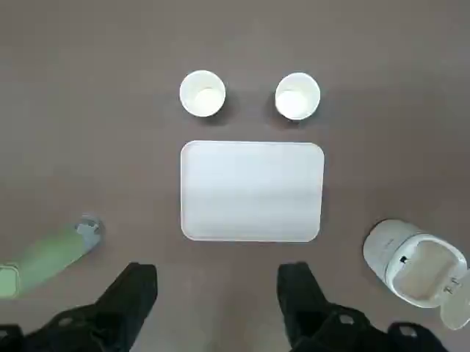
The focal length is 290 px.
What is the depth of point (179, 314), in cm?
66.0
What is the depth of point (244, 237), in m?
0.631
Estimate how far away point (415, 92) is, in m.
0.592
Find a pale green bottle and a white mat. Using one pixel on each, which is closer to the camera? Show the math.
Pale green bottle: at (45, 257), depth ~ 47.3 cm
White mat: at (252, 191), depth ~ 61.6 cm
Depths: 47.3 < 61.6
Closer: pale green bottle
